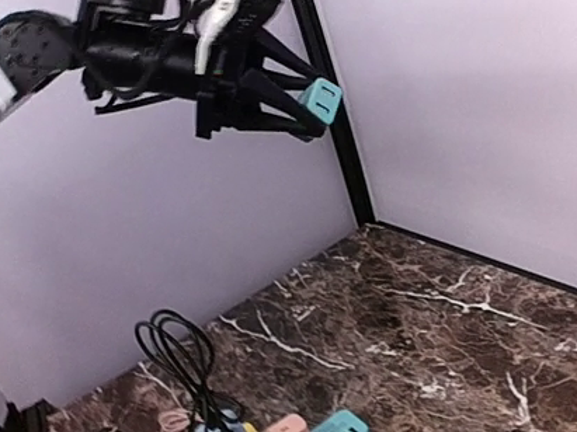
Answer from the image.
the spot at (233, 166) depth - 84.6 cm
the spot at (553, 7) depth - 46.3 cm
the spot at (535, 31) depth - 49.9 cm
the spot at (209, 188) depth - 83.0 cm
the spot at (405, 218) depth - 90.8 cm
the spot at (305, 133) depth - 40.2 cm
